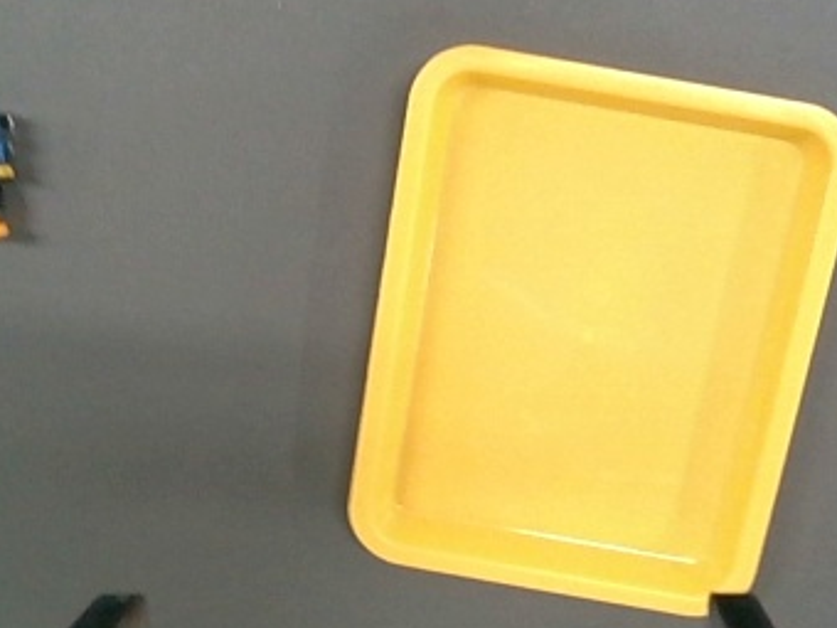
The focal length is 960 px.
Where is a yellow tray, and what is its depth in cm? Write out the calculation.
Position in the image: (601, 328)
Endpoints: (551, 593), (643, 74)
Size in the image = √((643 − 551)² + (593 − 74)²) = 527 px
Actual size ≈ 33.6 cm
Distance = focal length × actual size / size in the image = 960 × 33.6 / 527 = 61.2 cm
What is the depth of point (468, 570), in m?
0.627
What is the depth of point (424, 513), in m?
0.645
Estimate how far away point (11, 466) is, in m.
0.661
